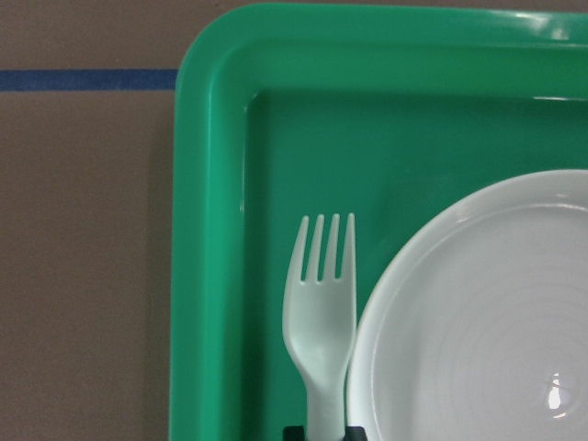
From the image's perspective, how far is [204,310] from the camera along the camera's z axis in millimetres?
165

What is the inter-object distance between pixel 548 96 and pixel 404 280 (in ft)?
0.350

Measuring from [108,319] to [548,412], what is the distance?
20.3 cm

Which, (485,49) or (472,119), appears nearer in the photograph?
(485,49)

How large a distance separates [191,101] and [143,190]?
5.4 cm

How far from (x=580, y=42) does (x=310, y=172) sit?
11.7cm

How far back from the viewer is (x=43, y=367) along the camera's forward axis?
0.197m

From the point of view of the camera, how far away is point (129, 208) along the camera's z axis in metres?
0.197

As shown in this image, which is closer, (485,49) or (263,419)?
(485,49)

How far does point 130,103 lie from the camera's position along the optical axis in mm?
197

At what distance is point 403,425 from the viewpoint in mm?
188

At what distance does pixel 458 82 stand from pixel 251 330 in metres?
0.143

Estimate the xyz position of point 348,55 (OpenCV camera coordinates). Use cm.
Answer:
(2.2, -6.7, 17.2)

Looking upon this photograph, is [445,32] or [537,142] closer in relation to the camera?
[445,32]

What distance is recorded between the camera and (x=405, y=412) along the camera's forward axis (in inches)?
7.41

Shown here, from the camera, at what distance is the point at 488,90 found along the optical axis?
191 mm

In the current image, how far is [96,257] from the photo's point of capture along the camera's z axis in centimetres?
19.7

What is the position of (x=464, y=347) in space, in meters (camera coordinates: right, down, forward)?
(0.075, 0.055, 0.190)

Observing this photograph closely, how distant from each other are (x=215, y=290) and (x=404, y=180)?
96mm

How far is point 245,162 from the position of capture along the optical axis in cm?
19.2

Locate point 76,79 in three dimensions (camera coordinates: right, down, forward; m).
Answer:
(-0.100, -0.066, 0.197)
